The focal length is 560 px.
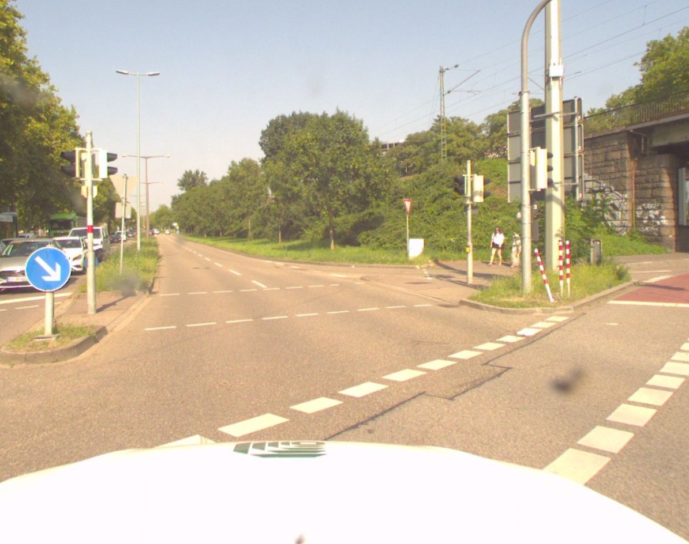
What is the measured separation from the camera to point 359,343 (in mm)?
7858

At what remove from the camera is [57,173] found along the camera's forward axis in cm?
4013

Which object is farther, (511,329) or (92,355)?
(511,329)

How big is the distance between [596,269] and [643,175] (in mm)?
18085

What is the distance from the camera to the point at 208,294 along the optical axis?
45.9ft

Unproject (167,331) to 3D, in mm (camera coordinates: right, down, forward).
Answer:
(-2814, 915, 8519)

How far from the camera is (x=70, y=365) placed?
6865 millimetres

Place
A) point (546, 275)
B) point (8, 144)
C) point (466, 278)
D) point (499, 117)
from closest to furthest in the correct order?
point (546, 275), point (466, 278), point (8, 144), point (499, 117)

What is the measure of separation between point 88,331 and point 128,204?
810 cm

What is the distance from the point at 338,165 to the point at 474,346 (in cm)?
2416

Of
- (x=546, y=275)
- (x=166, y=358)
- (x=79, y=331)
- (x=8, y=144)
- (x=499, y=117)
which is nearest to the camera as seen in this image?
(x=166, y=358)

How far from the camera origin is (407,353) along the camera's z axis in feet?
23.9

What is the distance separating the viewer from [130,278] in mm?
13995

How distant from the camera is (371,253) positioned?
2697cm

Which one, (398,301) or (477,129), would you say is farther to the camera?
(477,129)

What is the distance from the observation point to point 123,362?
6.52 metres

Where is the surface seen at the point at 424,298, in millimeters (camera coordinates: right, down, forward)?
(1739, 566, 13404)

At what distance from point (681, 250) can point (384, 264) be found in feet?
49.9

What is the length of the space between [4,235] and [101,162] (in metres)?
3.69

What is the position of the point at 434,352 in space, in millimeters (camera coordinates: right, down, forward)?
(1070, 986, 7392)

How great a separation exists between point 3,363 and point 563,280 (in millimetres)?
10375

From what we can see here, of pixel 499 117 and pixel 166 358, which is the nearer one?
pixel 166 358

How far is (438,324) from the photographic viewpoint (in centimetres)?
949
